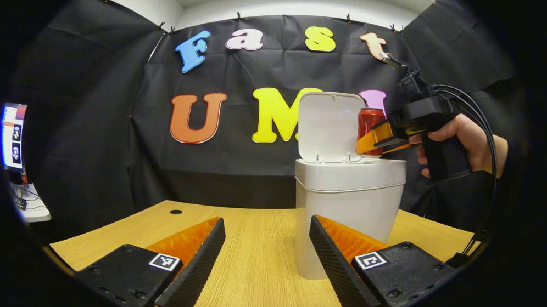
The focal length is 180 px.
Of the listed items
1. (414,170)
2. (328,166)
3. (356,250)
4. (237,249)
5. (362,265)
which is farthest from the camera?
(414,170)

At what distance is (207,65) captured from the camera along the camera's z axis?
30.55 inches

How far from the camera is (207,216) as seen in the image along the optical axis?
1.939 ft

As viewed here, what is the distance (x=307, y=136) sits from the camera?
412 millimetres

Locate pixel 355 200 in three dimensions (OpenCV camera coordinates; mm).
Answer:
(116, 77, 223)

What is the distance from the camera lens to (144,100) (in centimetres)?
68.7

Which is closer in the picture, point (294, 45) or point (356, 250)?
point (356, 250)

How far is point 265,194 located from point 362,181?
22.40 inches

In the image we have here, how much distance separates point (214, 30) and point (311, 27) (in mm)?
589

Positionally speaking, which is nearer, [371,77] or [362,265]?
[362,265]

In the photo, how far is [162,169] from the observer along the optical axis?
731 mm

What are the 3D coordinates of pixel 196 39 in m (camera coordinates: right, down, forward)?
(-0.462, -0.778, 0.763)

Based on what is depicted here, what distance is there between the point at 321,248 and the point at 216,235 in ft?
0.267

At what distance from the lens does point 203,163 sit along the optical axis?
74.8 cm

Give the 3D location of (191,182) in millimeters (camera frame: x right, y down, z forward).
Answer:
(-375, 154, 739)

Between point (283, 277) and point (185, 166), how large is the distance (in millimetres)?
674

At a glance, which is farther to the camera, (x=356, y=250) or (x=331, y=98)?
(x=331, y=98)

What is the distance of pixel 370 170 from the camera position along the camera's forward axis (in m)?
0.217

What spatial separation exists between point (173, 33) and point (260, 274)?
55.96 inches

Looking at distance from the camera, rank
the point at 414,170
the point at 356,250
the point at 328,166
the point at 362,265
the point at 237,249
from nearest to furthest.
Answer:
the point at 362,265 → the point at 356,250 → the point at 328,166 → the point at 237,249 → the point at 414,170

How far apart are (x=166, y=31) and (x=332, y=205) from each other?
4.484 feet

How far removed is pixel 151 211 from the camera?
0.540 metres

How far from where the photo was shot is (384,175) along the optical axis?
21.7cm
